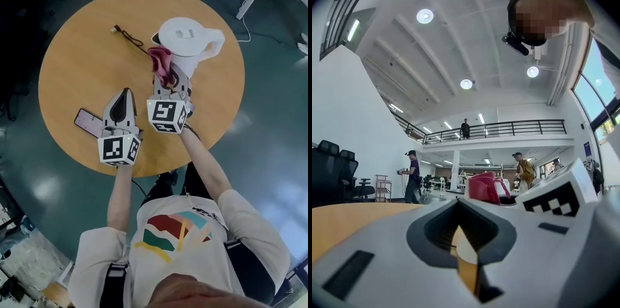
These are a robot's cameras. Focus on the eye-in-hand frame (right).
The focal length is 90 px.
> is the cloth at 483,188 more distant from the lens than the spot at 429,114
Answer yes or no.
No
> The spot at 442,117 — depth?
Roughly 489.7 cm
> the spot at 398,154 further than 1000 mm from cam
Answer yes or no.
Yes
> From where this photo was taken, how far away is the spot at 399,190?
Roughly 234.8 cm
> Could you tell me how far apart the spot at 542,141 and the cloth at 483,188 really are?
Roughly 421.9 cm
